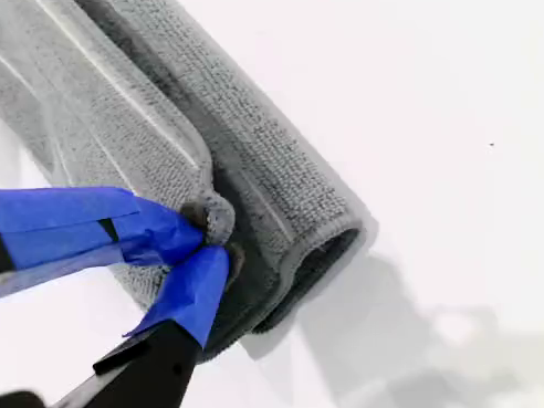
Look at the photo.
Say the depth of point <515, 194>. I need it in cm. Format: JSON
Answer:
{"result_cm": 15.4}
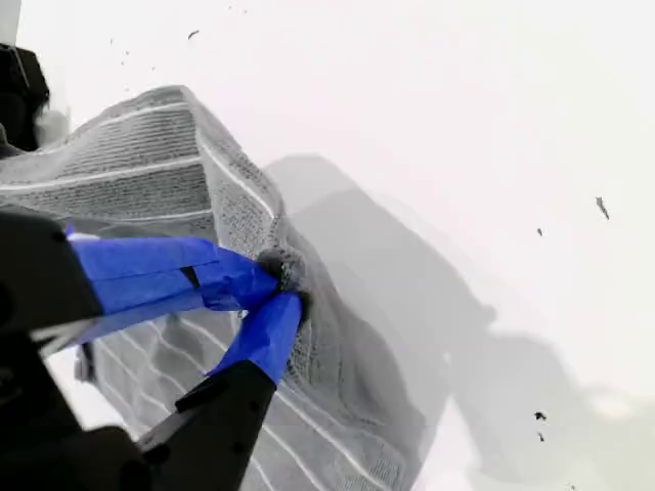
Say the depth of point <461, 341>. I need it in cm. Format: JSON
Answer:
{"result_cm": 20.1}
